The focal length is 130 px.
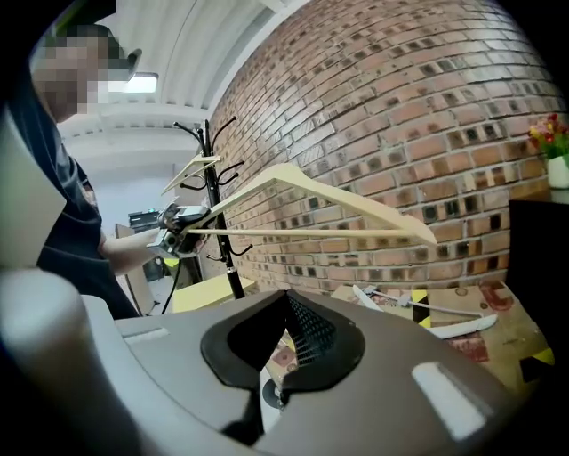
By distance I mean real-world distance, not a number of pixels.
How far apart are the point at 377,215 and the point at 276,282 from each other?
0.788 m

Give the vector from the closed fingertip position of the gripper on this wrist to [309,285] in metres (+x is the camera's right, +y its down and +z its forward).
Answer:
(0.113, 0.237, 0.525)

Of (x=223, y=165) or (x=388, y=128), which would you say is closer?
(x=388, y=128)

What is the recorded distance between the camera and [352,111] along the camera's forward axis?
35.1cm

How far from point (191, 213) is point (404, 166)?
1.847ft

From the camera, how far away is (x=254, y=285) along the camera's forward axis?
100.1 centimetres

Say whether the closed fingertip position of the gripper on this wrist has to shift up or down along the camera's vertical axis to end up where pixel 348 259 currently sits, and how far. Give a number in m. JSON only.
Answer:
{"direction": "down", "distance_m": 0.071}

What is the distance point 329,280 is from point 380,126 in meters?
0.606

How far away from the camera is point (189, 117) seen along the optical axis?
122.4 cm

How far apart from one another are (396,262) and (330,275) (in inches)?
10.57

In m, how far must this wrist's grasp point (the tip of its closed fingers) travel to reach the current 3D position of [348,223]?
0.417

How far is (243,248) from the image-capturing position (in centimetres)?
103.5

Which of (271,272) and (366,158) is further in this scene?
(271,272)

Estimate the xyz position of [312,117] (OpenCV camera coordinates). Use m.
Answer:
(0.098, -0.445, 0.454)

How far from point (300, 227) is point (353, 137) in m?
0.413

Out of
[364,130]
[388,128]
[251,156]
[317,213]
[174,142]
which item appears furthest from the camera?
[174,142]

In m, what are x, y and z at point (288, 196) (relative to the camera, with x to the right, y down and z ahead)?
(0.001, -0.142, 0.618)

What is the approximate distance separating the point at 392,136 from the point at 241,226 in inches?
39.12

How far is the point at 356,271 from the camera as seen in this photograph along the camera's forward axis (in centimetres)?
45.9

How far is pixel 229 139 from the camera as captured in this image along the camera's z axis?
2.956ft

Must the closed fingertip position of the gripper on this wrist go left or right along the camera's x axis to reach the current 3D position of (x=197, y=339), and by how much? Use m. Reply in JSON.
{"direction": "left", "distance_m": 0.031}

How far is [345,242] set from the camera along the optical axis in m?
0.474

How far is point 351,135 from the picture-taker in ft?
1.242

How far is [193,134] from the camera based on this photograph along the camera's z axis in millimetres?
490

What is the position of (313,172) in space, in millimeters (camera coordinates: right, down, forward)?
(99, -216, 509)

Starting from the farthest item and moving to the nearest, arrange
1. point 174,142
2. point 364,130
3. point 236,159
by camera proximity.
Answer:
point 174,142 > point 236,159 > point 364,130

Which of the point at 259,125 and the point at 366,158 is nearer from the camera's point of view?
the point at 366,158
